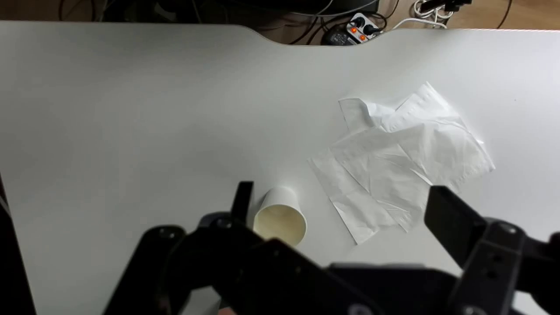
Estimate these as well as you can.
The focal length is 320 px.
Along the viewing direction, how far away is the white paper cup at 280,223? Give it in millimetres. Number only.
604

How distant is the white table at 153,109 from the white paper cup at 280,223? Give it in millimetres. Number only.
311

Based on this photo, what's the distance between the surface at 382,191 and the surface at 84,116? Give it in millimetres. Number only.
566

